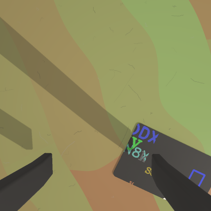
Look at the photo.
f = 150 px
Please report the distance between the lens and point (97, 59). Use cm. Roughly is fine.
13 cm

Point (183, 5) is how far from the camera in cm? Roughly is fine.
13 cm

How far apart are the card seen at (172, 152) and point (185, 153) in real space, point to point in cm? Roughly is fine.
1 cm

Depth estimate for the card seen at (172, 152), please. Use cm. Roughly is fine.
14 cm

More than 6 cm between the camera and point (183, 101)?
yes

Now find how far point (82, 99) is from point (64, 201). Use cm. Roughly is fine.
10 cm

